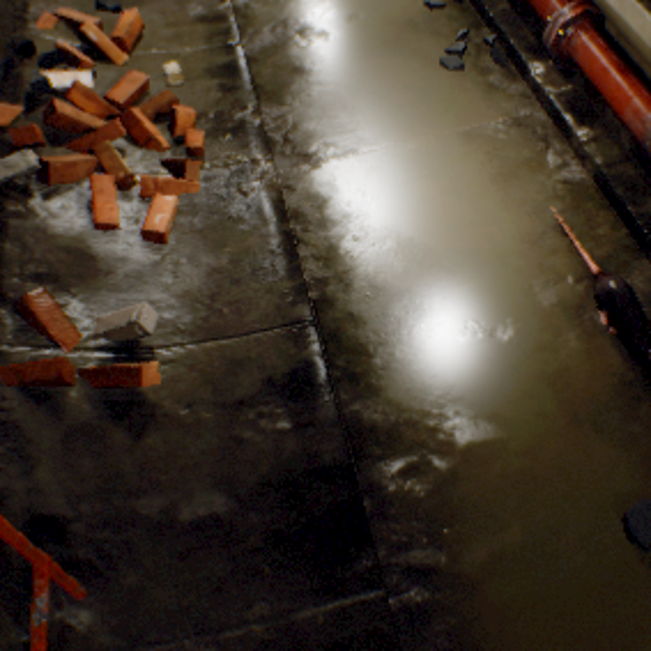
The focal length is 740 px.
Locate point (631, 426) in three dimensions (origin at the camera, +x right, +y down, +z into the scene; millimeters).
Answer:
(1282, 420, 2978)

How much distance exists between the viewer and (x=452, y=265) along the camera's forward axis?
365 centimetres

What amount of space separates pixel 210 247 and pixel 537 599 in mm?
2221

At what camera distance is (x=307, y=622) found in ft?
8.48

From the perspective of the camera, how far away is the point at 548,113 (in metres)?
4.24

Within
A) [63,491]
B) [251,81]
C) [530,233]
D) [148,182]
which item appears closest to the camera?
[63,491]

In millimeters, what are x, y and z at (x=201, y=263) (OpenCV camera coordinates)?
(-592, -310, 3680)

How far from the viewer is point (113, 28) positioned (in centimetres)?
503

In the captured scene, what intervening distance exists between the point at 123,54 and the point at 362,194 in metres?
1.92

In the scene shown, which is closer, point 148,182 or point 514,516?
point 514,516

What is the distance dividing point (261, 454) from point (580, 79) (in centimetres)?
283

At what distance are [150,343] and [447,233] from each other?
5.18 ft

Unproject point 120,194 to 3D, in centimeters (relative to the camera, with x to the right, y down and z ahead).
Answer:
(-105, -69, 395)

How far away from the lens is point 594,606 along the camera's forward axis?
8.50 ft

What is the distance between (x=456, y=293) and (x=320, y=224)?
88 cm

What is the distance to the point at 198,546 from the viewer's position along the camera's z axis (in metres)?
2.76

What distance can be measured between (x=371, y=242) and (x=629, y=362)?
4.65 ft

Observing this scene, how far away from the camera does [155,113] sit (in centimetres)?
440

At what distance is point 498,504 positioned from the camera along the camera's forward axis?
2869 mm

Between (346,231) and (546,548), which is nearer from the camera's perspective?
(546,548)

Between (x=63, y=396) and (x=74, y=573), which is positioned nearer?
(x=74, y=573)

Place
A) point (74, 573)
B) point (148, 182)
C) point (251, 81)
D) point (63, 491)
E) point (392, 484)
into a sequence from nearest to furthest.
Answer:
point (74, 573)
point (63, 491)
point (392, 484)
point (148, 182)
point (251, 81)

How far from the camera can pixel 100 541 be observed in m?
2.72
